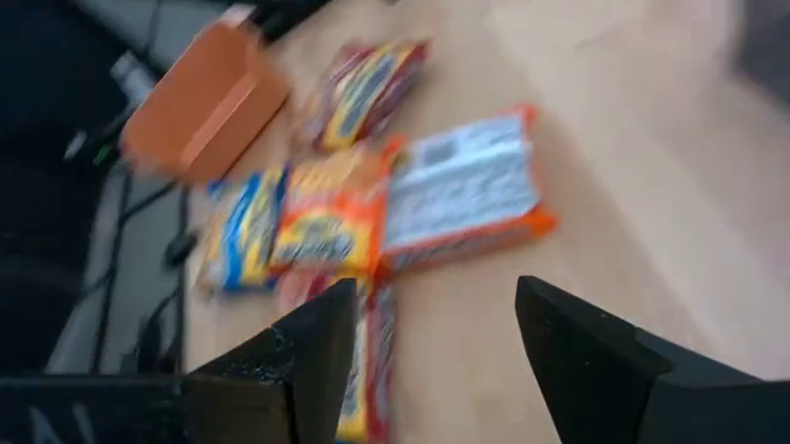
1. Is the orange Maruchan packet @ column 464, row 205 left or right of the gripper, and by how much? Use cm. Round it. Use a full sentence.
Seen from the wrist camera, the orange Maruchan packet @ column 464, row 205 is offset from the fingertips by 4 centimeters to the right.
2. How far does the arm still need to advance before the fingertips are even with the orange Maruchan packet @ column 464, row 205? Use cm. Round it. Use a full sentence.
The forward offset of the orange Maruchan packet @ column 464, row 205 from the gripper's fingertips along the approach axis is 18 centimeters.
